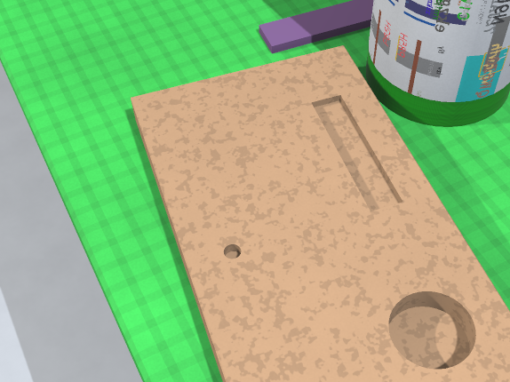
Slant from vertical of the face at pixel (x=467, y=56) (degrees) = 0
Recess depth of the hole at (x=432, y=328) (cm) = 1
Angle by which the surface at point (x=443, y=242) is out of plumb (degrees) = 90
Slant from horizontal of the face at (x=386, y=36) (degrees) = 90
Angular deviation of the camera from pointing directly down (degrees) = 39
